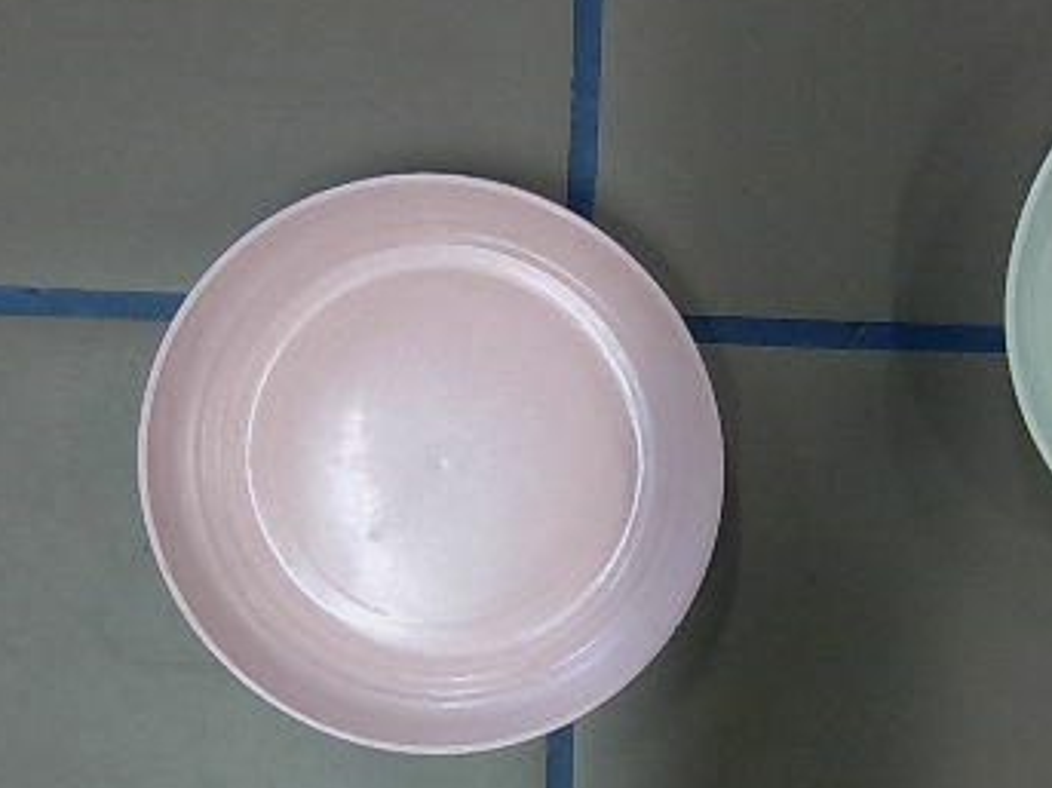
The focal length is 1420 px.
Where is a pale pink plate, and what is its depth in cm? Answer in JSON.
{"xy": [430, 433], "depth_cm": 50.9}
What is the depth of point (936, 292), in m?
0.505
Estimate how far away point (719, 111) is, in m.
0.494
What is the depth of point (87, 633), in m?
0.523
